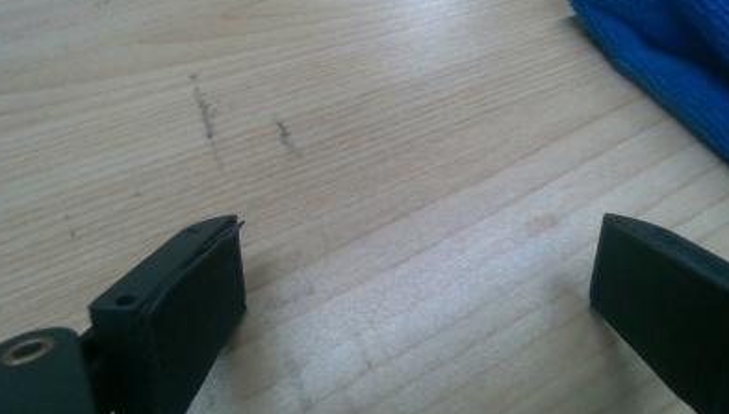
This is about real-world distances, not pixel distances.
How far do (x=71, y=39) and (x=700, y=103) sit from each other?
212mm

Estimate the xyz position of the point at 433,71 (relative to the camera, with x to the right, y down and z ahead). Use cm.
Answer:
(2.4, -4.6, 13.8)

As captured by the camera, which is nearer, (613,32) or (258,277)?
(258,277)

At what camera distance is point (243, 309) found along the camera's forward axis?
0.097 meters

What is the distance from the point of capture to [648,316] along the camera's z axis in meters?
0.072

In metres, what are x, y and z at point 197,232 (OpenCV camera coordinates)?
(-0.032, 0.005, 0.079)

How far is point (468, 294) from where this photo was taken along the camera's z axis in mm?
102

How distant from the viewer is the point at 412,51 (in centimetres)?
14.2

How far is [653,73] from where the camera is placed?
127 millimetres

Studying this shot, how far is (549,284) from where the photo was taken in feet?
0.335

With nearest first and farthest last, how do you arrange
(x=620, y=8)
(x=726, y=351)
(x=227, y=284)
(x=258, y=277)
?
1. (x=726, y=351)
2. (x=227, y=284)
3. (x=258, y=277)
4. (x=620, y=8)

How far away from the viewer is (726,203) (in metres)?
0.112

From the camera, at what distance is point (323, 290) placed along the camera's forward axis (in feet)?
0.337

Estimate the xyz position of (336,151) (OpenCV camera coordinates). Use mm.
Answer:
(-8, -17, 123)

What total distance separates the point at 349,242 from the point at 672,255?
7.0 cm

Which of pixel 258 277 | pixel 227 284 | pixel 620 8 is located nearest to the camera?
pixel 227 284

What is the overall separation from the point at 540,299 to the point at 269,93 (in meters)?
0.103

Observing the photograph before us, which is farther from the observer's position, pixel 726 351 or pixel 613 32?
pixel 613 32

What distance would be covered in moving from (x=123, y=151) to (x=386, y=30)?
9.8cm

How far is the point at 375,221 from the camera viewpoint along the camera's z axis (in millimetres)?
112

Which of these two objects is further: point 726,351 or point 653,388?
point 653,388

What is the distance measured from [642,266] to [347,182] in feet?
0.244
